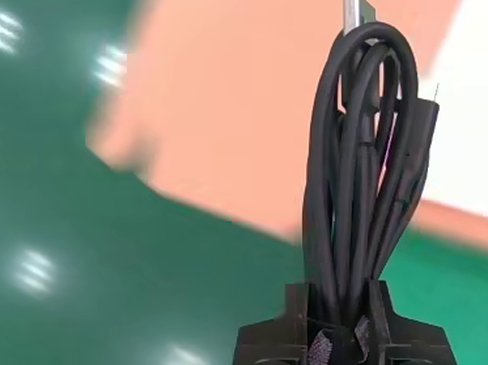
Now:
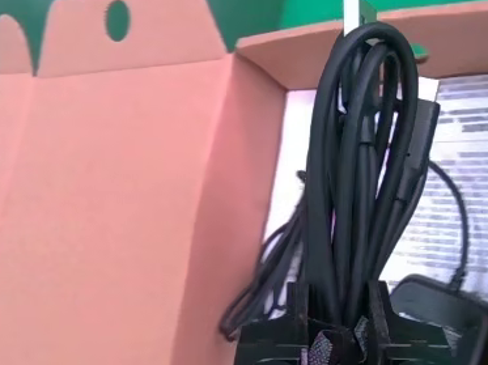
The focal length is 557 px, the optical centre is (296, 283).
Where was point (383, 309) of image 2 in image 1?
on the gripper
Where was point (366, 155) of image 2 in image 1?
moved
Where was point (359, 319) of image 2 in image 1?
on the gripper
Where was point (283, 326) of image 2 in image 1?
on the gripper
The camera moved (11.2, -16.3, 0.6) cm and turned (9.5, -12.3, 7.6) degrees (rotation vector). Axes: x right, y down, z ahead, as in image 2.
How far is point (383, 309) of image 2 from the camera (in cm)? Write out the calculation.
Same point in image 1: it moves with the camera, so can't triangulate
Depth by eye ≈ 15.0 cm
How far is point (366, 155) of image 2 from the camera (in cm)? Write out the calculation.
Same point in image 1: it moved, so can't triangulate
Depth by eye ≈ 15.3 cm
